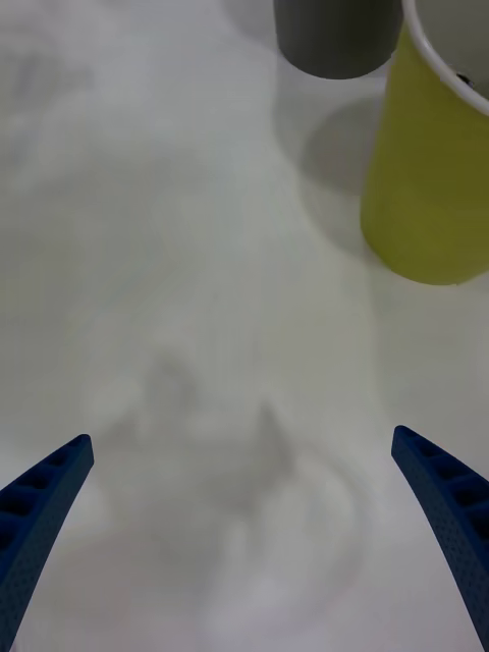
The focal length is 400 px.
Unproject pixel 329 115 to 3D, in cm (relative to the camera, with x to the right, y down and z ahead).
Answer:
(10.4, -24.9, 46.4)

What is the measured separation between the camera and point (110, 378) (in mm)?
390

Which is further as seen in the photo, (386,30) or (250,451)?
(386,30)

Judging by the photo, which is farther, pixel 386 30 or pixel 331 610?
pixel 386 30

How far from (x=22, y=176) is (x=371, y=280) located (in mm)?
409

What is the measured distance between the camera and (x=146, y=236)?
0.431 metres

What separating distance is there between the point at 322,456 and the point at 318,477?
0.018 m

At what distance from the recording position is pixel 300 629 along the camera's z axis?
329 millimetres

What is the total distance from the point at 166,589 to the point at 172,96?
1.726 feet

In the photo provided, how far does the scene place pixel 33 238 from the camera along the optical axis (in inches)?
17.17

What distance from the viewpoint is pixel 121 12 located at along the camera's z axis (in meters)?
0.523

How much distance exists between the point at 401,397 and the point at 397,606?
6.91 inches

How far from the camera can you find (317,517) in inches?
13.85

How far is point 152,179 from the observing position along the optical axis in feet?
1.478

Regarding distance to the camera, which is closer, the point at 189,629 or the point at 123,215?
the point at 189,629

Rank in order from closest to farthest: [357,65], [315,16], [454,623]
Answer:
1. [454,623]
2. [315,16]
3. [357,65]

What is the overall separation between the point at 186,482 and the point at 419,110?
33.4 cm

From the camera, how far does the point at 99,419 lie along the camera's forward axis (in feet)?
1.245

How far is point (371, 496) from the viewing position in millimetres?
355

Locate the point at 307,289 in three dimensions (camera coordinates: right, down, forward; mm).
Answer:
(68, -40, 409)

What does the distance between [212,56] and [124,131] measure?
0.151m

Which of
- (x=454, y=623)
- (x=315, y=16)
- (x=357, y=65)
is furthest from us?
(x=357, y=65)

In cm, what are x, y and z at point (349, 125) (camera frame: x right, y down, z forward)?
(12.7, -23.5, 45.9)
